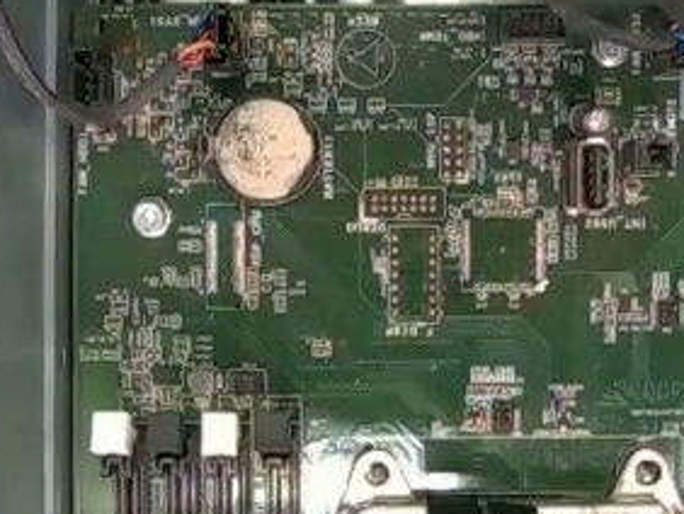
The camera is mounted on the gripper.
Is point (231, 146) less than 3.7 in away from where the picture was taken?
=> no
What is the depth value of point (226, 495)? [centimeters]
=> approx. 20.3 cm
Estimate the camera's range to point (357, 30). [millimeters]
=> approx. 197 mm
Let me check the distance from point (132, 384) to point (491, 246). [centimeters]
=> approx. 8.0 cm
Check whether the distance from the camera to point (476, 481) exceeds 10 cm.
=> yes
